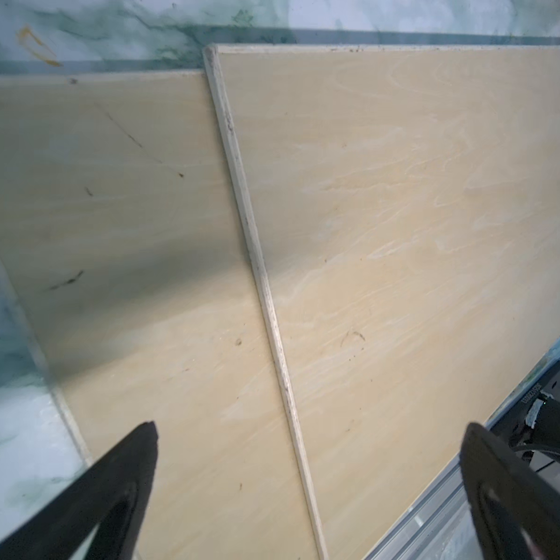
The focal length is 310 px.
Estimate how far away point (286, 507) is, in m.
0.182
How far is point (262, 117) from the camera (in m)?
0.136
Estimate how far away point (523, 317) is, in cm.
33.0
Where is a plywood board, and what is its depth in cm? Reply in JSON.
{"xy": [414, 164], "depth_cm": 19.3}
